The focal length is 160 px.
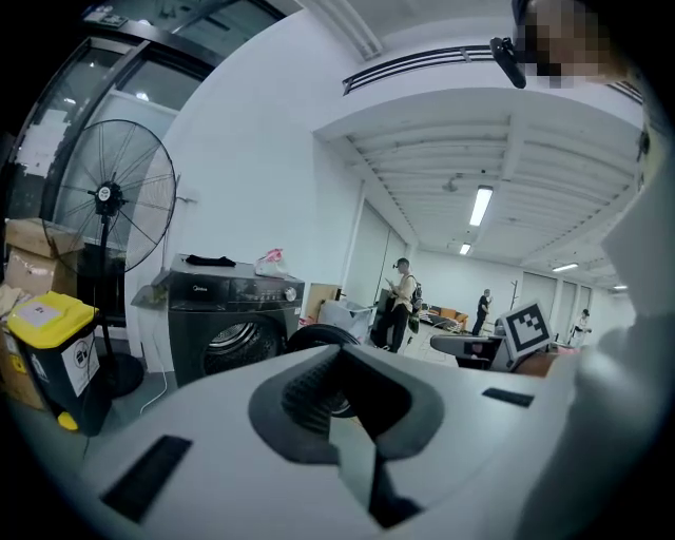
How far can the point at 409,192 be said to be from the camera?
8.491ft

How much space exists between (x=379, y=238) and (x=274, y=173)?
8.244 feet

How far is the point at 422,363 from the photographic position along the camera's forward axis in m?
0.08

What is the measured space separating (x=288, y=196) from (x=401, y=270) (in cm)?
206.4

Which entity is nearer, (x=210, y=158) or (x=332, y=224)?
(x=210, y=158)

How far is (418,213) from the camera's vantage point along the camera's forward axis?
324.5 centimetres

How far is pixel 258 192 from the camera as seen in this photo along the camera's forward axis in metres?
1.19

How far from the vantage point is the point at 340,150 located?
1.74m

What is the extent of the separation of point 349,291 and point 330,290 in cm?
67.1

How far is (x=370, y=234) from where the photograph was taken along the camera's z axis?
2.98 meters

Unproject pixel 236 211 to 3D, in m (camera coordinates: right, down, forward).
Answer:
(-0.795, -0.458, 1.087)

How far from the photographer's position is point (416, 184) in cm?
227.0

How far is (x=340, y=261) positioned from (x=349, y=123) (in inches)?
64.88

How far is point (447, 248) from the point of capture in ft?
14.50

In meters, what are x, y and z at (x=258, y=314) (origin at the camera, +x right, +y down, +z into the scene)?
(-0.342, 0.194, 0.632)

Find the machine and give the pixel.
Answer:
(227, 328)

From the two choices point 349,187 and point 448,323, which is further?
point 448,323

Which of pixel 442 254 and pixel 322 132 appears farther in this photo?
pixel 442 254
